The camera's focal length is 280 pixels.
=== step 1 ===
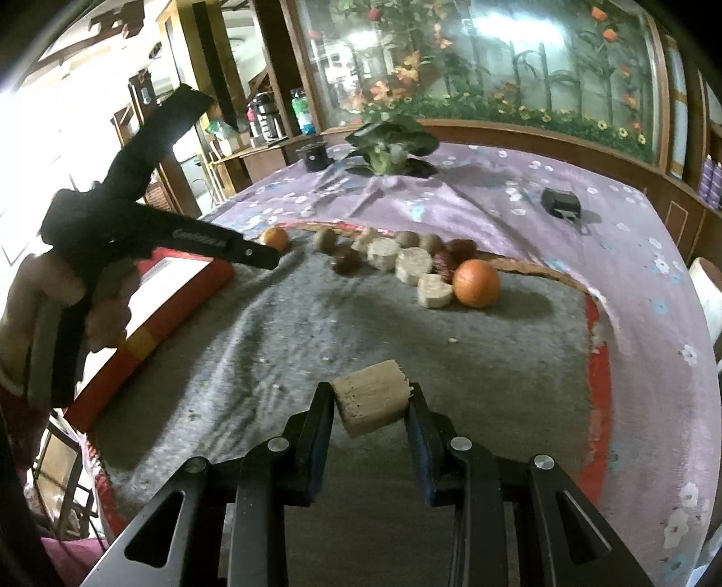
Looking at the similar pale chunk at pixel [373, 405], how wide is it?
2.9cm.
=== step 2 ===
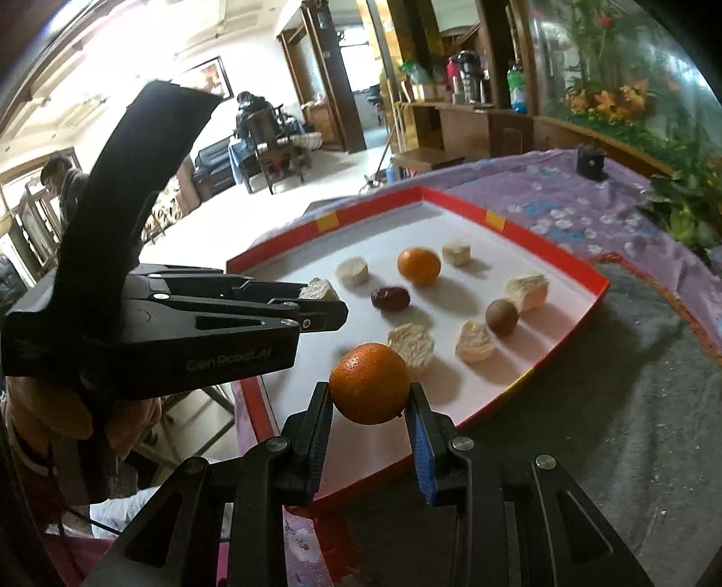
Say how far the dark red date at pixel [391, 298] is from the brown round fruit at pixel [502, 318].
7.9cm.
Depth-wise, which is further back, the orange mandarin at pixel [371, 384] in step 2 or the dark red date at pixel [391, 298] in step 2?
The dark red date.
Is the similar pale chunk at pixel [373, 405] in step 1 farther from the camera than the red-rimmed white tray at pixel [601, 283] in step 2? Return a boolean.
False
